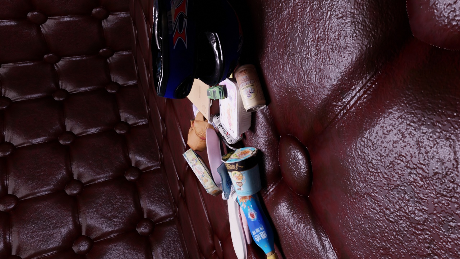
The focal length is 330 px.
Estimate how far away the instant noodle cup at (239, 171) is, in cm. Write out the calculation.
Endpoints: (241, 147), (241, 196)
True span ≈ 14.3 cm
Span in pixels = 196 - 147 = 49 px
Depth = focal length * true span / span in pixels = 330 * 14.3 / 49 = 96.3 cm
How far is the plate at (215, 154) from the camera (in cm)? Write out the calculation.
Endpoints: (211, 128), (218, 186)
True span ≈ 19.9 cm
Span in pixels = sqrt((218 - 211)^2 + (186 - 128)^2) = 58 px
Depth = focal length * true span / span in pixels = 330 * 19.9 / 58 = 113.2 cm
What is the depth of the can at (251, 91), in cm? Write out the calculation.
Endpoints: (243, 65), (256, 110)
True span ≈ 12.6 cm
Span in pixels = sqrt((256 - 243)^2 + (110 - 65)^2) = 47 px
Depth = focal length * true span / span in pixels = 330 * 12.6 / 47 = 88.5 cm
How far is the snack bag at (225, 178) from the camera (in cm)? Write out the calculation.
Endpoints: (221, 163), (228, 198)
True span ≈ 11.4 cm
Span in pixels = sqrt((228 - 221)^2 + (198 - 163)^2) = 36 px
Depth = focal length * true span / span in pixels = 330 * 11.4 / 36 = 104.5 cm
